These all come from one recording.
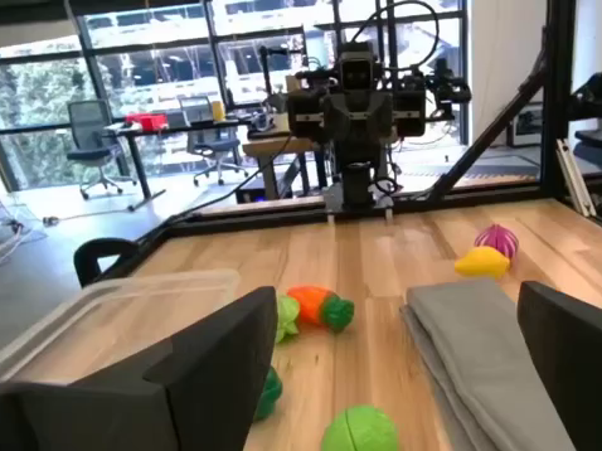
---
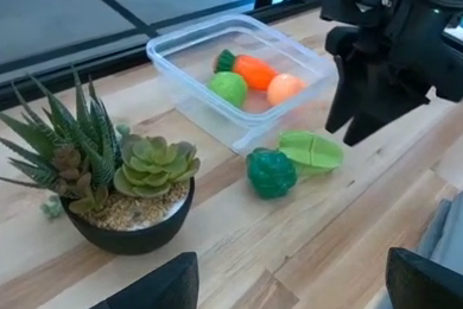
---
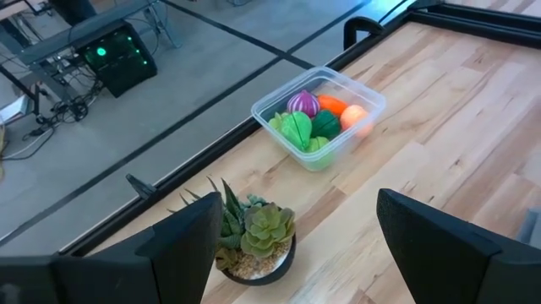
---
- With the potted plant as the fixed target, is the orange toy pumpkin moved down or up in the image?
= down
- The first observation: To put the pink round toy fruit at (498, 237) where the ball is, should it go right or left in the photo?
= left
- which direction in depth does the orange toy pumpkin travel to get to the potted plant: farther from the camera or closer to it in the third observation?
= closer
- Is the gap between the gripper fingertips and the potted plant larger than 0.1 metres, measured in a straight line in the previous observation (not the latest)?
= Yes
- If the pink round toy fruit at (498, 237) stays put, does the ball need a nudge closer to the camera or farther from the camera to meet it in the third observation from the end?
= farther
